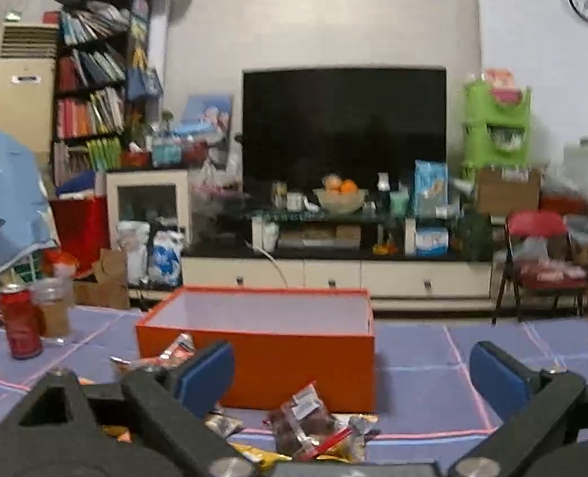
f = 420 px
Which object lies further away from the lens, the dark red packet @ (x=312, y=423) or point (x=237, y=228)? point (x=237, y=228)
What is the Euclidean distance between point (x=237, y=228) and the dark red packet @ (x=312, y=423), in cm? 182.4 centimeters
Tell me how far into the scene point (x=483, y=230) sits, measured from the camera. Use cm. 161.4 centimeters
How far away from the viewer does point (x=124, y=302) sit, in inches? 75.8 inches
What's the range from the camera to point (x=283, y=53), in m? 2.329 meters
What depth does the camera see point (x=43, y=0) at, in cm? 244.8 centimeters
